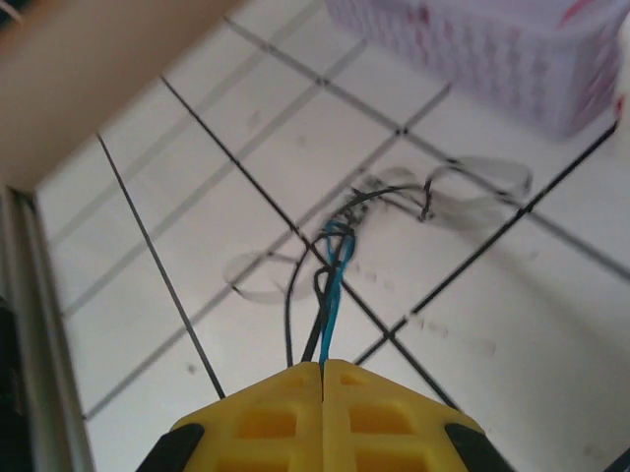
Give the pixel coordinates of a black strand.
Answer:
[324,310]

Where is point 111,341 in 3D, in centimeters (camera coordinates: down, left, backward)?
(7.7, 15.4, -29.2)

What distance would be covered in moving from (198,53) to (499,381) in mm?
442

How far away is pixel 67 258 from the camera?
14.41 inches

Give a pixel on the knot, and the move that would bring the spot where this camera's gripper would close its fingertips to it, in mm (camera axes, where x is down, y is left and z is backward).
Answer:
(339, 233), offset (-39, -14, -158)

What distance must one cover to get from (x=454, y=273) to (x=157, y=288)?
21.5 centimetres

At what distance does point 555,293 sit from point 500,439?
7.2cm

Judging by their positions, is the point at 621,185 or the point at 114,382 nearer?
the point at 621,185

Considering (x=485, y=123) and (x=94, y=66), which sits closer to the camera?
(x=485, y=123)

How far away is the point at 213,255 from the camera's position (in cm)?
28.9

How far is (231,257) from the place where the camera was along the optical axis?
0.281 m

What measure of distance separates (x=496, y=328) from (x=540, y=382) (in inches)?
1.14

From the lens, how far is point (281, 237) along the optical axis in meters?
0.270

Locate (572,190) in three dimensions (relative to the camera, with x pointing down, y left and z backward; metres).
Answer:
(-0.026, -0.136, -0.203)

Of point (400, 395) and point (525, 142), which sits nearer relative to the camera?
point (400, 395)

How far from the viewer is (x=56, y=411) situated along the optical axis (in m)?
0.283

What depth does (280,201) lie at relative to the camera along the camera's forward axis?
286mm

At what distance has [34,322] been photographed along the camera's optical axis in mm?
340

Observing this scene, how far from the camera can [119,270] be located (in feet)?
1.067
